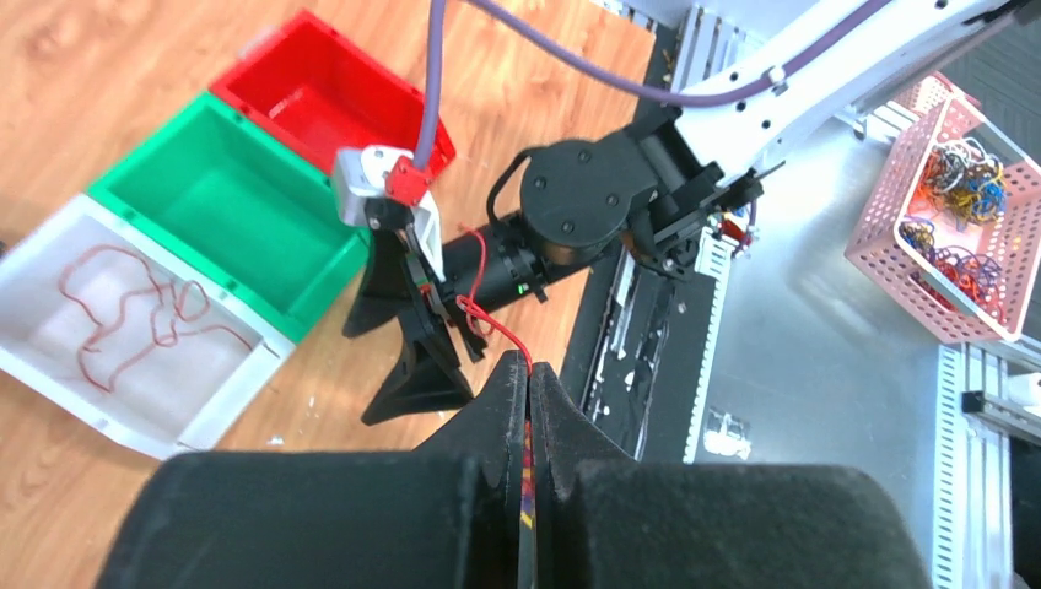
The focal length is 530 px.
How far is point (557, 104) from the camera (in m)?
0.626
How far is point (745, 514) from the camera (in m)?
0.032
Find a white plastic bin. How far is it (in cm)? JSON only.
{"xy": [154, 365], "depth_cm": 43.4}
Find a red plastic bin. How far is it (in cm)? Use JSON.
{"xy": [316, 92], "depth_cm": 53.7}
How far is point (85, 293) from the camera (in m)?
0.432
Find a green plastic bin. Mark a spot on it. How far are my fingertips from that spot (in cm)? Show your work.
Where the fingertips would meet: at (527, 366), depth ≈ 14.9 cm
Green plastic bin: at (219, 193), depth ≈ 48.5 cm
Forward = object depth - fingertip depth = 48.5 - 14.9 = 33.6 cm
Right of the fingertips ≈ -28.6 cm
Down from the fingertips ≈ -11.7 cm
Straight-line distance = sqrt(forward^2 + right^2 + down^2) = sqrt(33.6^2 + (-28.6)^2 + (-11.7)^2) = 45.6 cm
